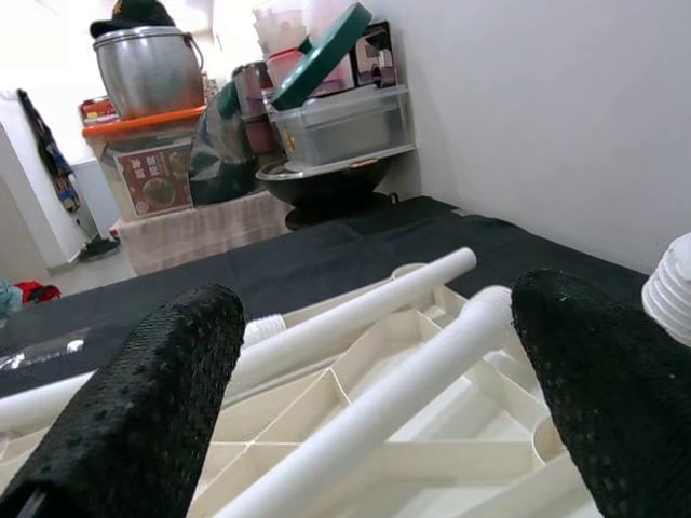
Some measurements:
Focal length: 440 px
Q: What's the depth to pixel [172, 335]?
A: Approximately 73 mm
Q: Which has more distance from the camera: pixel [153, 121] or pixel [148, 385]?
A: Pixel [153, 121]
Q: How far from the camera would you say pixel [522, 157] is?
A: Approximately 620 mm
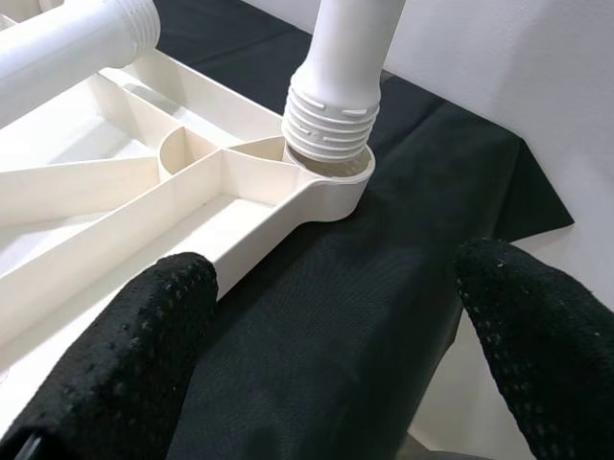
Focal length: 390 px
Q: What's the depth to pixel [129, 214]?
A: Approximately 208 mm
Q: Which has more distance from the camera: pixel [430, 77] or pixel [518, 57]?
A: Pixel [430, 77]
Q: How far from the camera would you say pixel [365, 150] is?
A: Approximately 253 mm
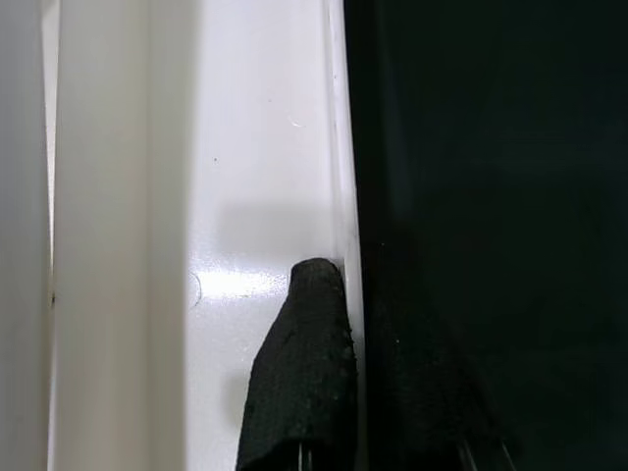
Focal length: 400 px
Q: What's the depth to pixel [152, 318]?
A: Approximately 130 mm
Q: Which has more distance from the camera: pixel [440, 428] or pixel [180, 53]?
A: Pixel [180, 53]
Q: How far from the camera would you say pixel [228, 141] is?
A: Approximately 142 mm
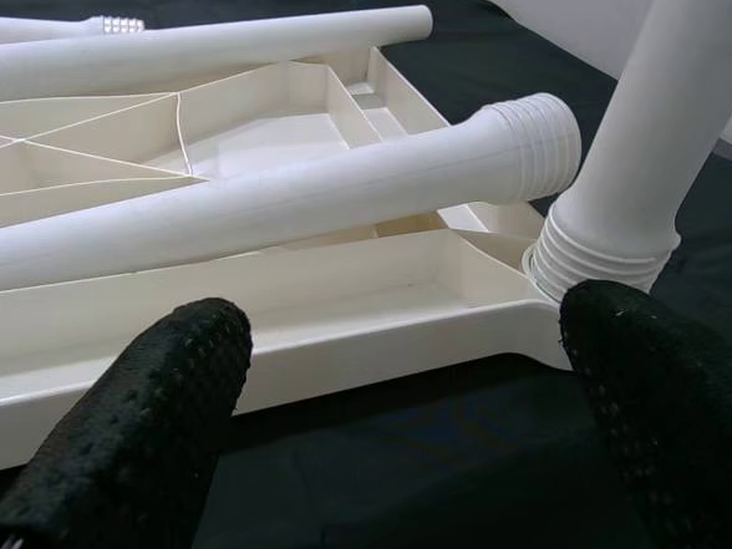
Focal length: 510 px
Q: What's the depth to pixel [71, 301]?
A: Approximately 201 mm
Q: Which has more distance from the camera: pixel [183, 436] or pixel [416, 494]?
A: Pixel [416, 494]
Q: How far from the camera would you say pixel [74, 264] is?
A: Approximately 196 mm
